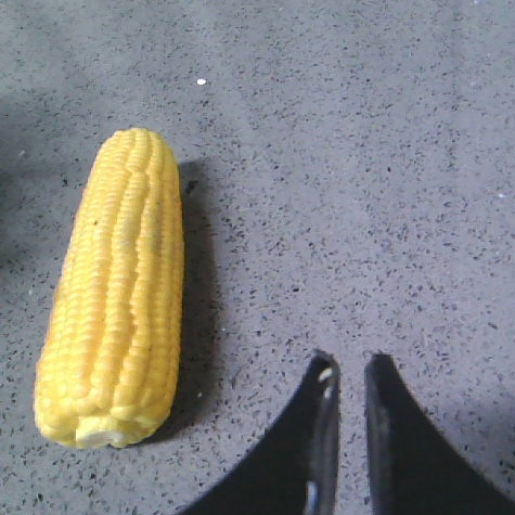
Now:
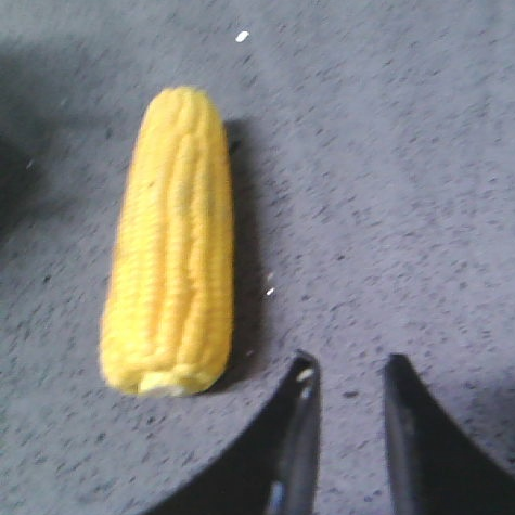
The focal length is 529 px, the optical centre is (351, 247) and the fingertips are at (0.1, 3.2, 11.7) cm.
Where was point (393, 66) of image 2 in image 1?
[348, 101]
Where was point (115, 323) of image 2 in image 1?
[49, 366]
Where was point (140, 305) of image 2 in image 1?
[76, 345]
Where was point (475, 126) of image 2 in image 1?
[429, 153]
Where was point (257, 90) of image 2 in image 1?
[215, 131]
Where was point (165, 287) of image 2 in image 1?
[103, 325]
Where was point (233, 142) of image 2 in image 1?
[189, 182]
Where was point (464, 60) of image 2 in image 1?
[417, 92]
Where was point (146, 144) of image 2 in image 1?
[94, 184]
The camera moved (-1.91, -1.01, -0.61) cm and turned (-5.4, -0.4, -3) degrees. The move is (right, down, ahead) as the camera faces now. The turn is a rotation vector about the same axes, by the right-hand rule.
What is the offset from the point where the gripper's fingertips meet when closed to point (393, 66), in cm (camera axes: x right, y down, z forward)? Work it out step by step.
In image 1: (348, 101)
Lens distortion: small
With the camera's turn undone = (348, 101) rotated by (5.4, 0.4, 3) degrees = (361, 46)
Shift in x = 361 - 393 = -32 px
Pixels from centre = 361 - 351 = 10 px
Depth = (focal length * move right - pixels from centre * move ahead) / shift = (529 * (-1.91) - 10 * (-0.61)) / (-32) = (-1010.39 - (-6.1)) / (-32) = -1004.29 / (-32) = 31.4 cm
Right of the camera = (x - centre x) * depth / focal length = (393 - 351) * 31.4 / 529 = 2.5 cm
Down from the camera = (y - centre y) * depth / focal length = (66 - 247) * 31.4 / 529 = -10.7 cm
Offset = (right, down, depth) - fingertips = (2.5, -10.7, 31.4) - (0.1, 3.2, 11.7) = (2.4, -13.9, 19.7) cm
Would the fingertips close on that exact spot? no
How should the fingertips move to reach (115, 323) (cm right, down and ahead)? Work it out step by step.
In image 1: (49, 366)
Lens distortion: small
With the camera's turn undone = (49, 366) rotated by (5.4, 0.4, 3) degrees = (54, 299)
Shift in x = 54 - 115 = -61 px
Pixels from centre = 54 - 351 = -297 px
Depth = (focal length * move right - pixels from centre * move ahead) / shift = (529 * (-1.91) - (-297) * (-0.61)) / (-61) = (-1010.39 - 181.17) / (-61) = -1191.56 / (-61) = 19.5 cm
Right of the camera = (x - centre x) * depth / focal length = (115 - 351) * 19.5 / 529 = -8.7 cm
Down from the camera = (y - centre y) * depth / focal length = (323 - 247) * 19.5 / 529 = 2.8 cm
Offset = (right, down, depth) - fingertips = (-8.7, 2.8, 19.5) - (0.1, 3.2, 11.7) = (-8.8, -0.4, 7.8) cm
Would the fingertips close on that exact spot? no
